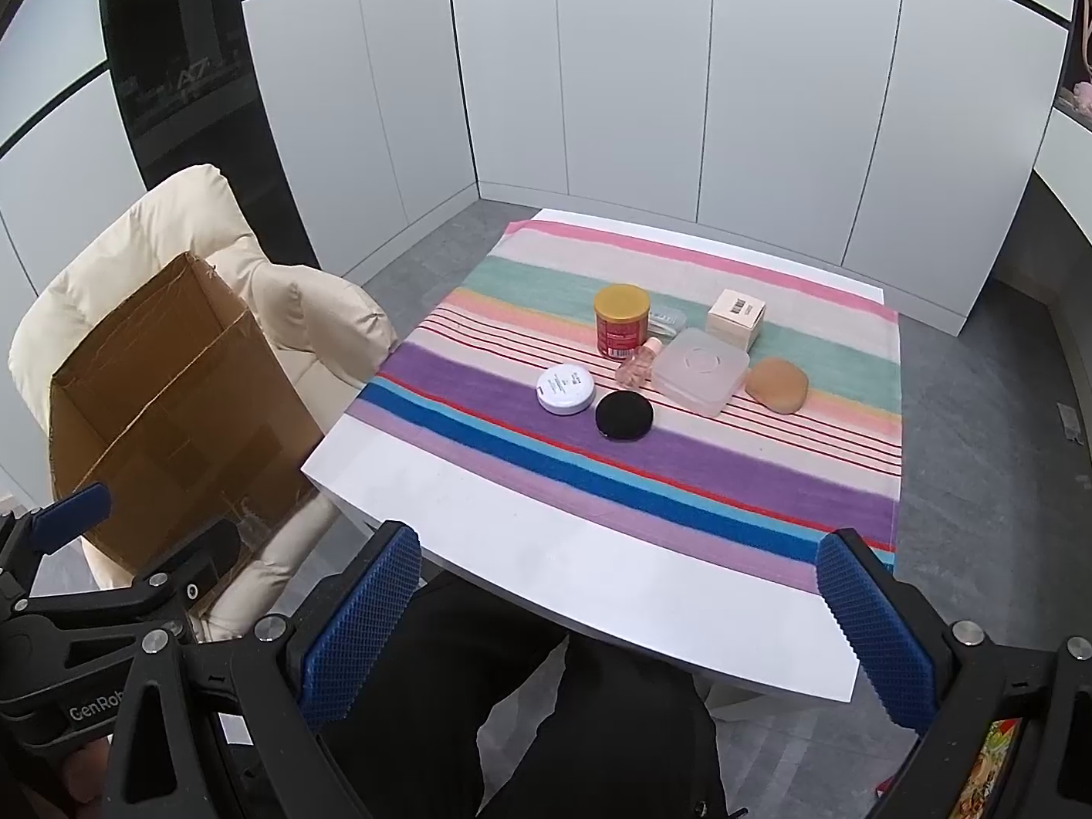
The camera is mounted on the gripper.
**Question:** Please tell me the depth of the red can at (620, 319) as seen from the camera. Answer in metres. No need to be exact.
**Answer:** 0.45 m from the camera.

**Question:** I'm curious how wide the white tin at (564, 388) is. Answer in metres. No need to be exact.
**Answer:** 0.06 m

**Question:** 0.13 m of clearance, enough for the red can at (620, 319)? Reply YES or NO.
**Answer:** YES.

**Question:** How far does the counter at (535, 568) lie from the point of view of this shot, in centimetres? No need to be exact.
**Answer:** I'd estimate 35 cm.

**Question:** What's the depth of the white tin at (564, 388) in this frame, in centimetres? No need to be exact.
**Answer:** That's 45 cm.

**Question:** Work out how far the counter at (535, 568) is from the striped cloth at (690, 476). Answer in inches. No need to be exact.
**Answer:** Best guess: 6 in.

